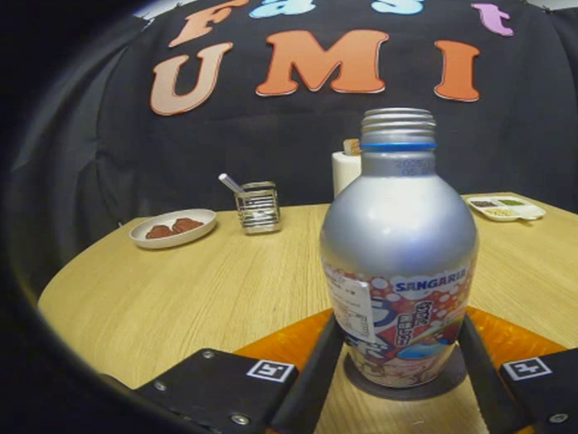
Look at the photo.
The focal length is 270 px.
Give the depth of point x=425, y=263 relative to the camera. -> 3.0 in
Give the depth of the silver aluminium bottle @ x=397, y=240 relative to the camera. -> 3.1 in
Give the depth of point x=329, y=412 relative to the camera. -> 4.9 in
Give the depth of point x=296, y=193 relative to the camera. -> 26.7 in
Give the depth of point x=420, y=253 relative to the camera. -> 3.0 in
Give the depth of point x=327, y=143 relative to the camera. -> 24.5 in
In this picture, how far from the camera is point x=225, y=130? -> 25.5 in
